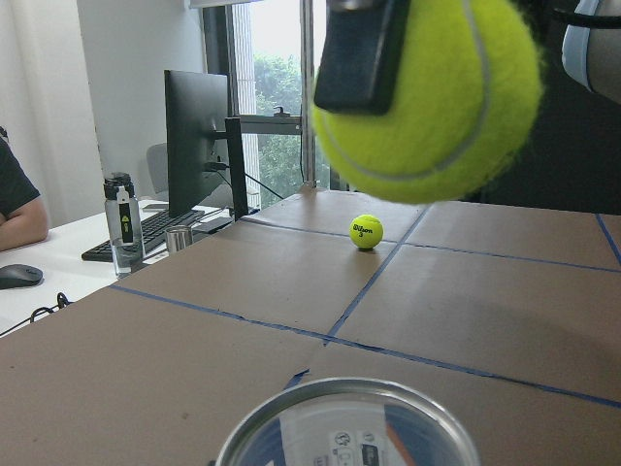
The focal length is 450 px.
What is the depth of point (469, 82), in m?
0.101
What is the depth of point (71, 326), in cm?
63.6
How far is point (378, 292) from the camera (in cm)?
72.9
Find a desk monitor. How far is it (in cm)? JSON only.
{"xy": [197, 96], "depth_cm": 109.7}
